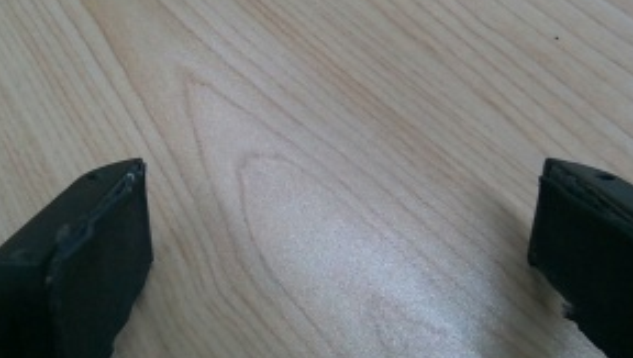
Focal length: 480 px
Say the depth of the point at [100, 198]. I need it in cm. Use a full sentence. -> From where the picture was taken, the point at [100, 198] is about 7.3cm away.
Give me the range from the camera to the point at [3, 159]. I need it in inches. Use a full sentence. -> The point at [3, 159] appears at a camera distance of 4.4in.
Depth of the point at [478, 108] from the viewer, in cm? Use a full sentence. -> The range from the camera to the point at [478, 108] is 12.1cm.
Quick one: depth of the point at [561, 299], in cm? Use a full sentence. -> The point at [561, 299] lies at roughly 10.1cm from the camera.
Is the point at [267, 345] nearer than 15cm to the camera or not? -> yes
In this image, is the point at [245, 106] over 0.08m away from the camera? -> yes
